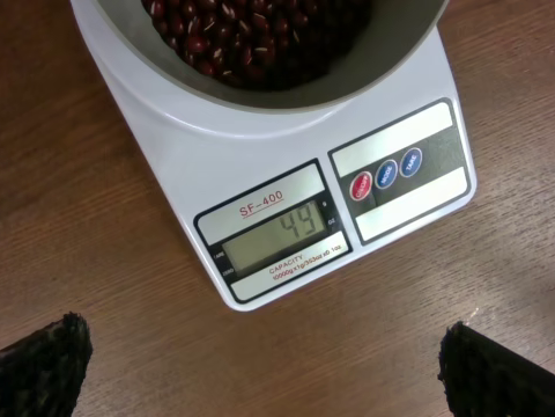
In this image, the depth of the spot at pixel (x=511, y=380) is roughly 71 millimetres.
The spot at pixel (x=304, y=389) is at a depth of 234 millimetres.
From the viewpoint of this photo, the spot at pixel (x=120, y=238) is 201 millimetres away.
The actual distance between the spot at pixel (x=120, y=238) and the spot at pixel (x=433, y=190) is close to 170 millimetres.
